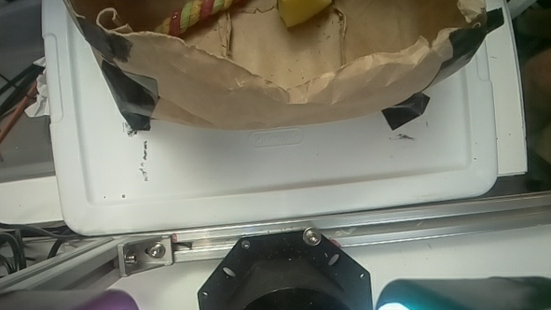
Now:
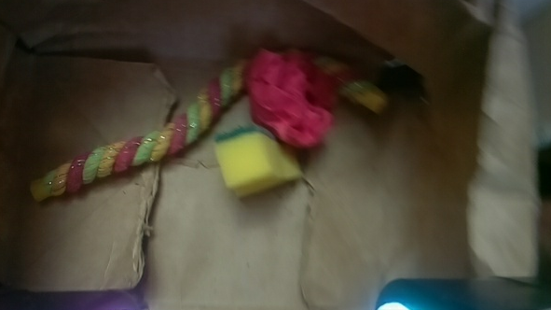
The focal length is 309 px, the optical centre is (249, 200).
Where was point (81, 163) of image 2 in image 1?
[177, 15]
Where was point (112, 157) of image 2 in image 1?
[199, 5]
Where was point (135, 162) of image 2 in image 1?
[214, 8]
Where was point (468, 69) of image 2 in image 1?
out of view
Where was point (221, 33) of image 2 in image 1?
out of view
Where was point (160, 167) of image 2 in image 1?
[230, 15]
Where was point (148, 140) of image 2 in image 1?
out of view
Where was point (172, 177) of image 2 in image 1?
[239, 22]
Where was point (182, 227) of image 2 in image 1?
[251, 55]
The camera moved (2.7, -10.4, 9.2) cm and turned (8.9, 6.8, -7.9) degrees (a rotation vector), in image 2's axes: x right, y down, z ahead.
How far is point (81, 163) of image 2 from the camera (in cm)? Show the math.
In image 1: (177, 15)
Lens distortion: too large to triangulate
Depth ≈ 18.0 cm
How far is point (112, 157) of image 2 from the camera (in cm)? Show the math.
In image 1: (199, 5)
Lens distortion: too large to triangulate
Depth ≈ 17.9 cm
